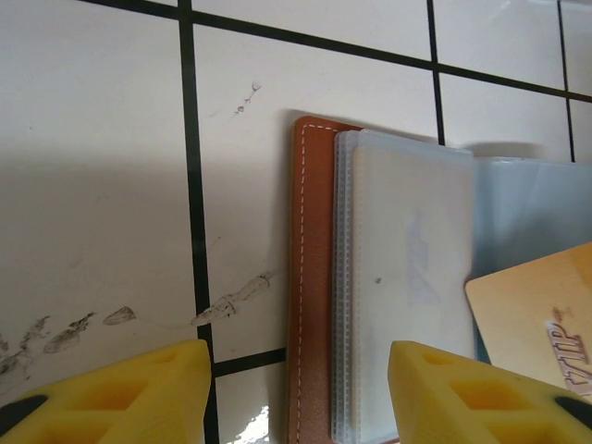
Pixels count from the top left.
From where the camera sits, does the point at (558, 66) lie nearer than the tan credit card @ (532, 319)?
No.
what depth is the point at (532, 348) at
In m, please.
0.127 m.
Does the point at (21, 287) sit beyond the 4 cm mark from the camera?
Yes.
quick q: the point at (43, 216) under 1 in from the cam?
No.
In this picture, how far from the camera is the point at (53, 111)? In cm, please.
8.7 cm.
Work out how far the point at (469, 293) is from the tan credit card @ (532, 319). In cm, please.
2.2 cm.
